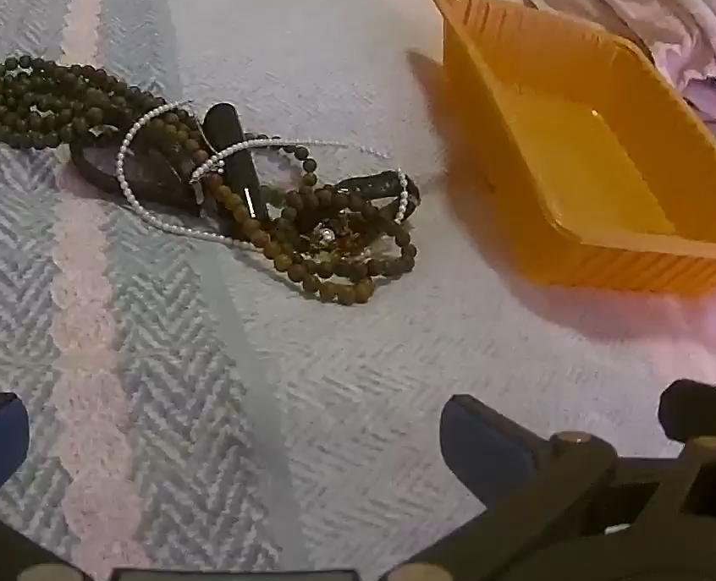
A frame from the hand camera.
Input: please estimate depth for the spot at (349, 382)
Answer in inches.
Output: Maybe 10.0 inches.
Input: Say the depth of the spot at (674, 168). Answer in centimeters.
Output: That's 44.4 centimeters.
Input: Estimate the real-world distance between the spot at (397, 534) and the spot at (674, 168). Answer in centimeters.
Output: Just about 37.1 centimeters.
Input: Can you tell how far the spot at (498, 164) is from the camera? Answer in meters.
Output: Approximately 0.368 meters.
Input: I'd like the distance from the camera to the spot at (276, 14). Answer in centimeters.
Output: 47.0 centimeters or so.
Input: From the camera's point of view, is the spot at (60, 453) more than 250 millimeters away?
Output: Nope.
